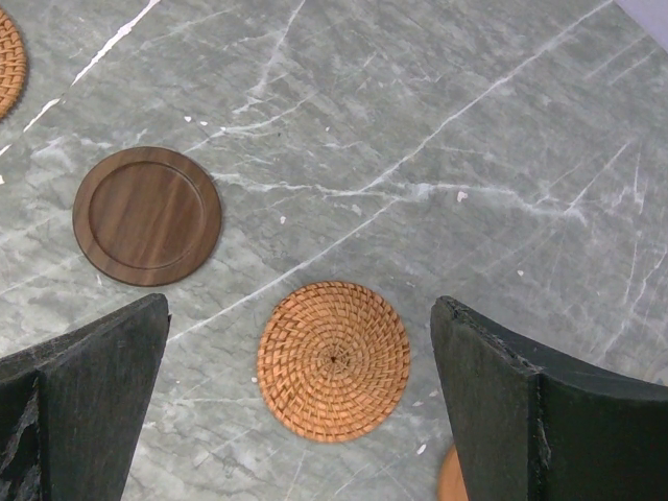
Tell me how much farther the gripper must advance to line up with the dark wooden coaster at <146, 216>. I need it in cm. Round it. 12 cm
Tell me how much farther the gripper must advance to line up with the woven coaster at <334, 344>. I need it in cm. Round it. 7 cm
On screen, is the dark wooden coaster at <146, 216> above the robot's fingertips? Yes
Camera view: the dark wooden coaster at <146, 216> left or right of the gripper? Left
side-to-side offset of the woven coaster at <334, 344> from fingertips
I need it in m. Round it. Right by 0.02 m
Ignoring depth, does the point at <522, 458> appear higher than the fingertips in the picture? No
